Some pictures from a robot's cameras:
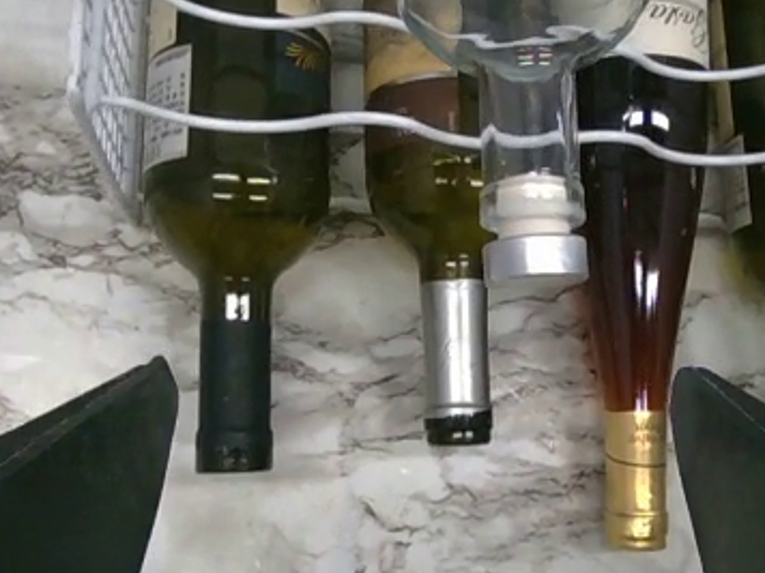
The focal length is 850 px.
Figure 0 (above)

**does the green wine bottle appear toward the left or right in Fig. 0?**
left

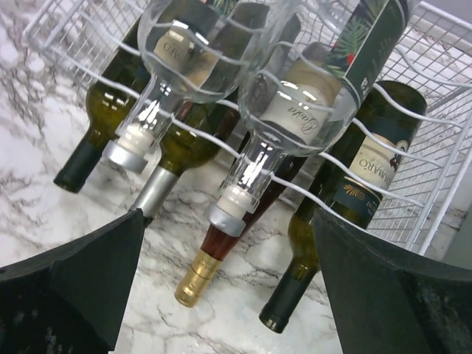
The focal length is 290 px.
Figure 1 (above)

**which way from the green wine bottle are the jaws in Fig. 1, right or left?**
left

